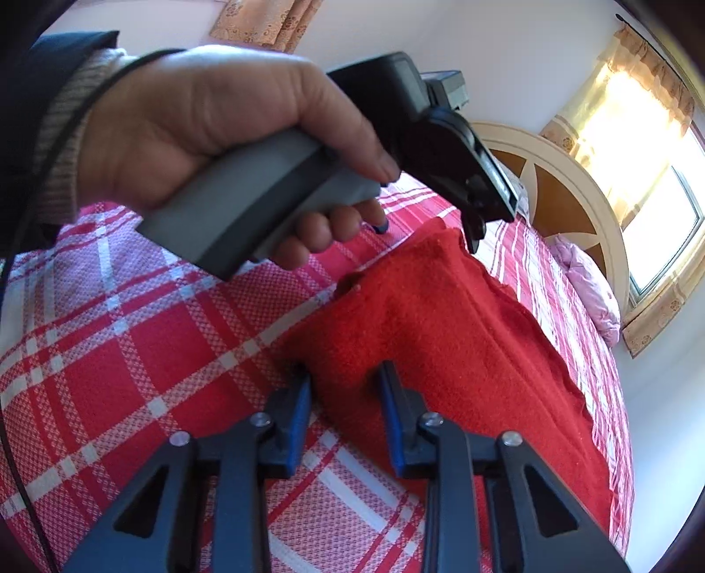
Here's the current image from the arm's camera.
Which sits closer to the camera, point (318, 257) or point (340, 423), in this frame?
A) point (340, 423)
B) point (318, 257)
A
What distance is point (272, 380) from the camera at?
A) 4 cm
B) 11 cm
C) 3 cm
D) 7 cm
B
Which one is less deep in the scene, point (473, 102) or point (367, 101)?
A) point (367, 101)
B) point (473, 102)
A
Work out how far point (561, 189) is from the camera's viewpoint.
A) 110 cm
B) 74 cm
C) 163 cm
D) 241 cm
A
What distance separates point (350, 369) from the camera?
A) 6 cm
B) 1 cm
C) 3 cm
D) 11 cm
D
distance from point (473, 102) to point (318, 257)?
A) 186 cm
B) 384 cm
A
